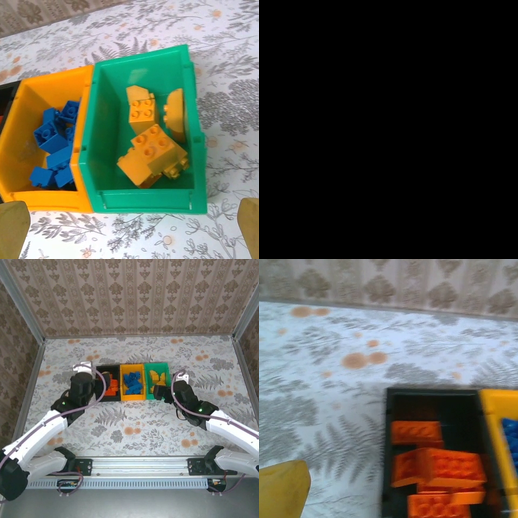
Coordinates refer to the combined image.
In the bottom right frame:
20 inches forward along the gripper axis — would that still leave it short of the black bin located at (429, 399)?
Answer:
No.
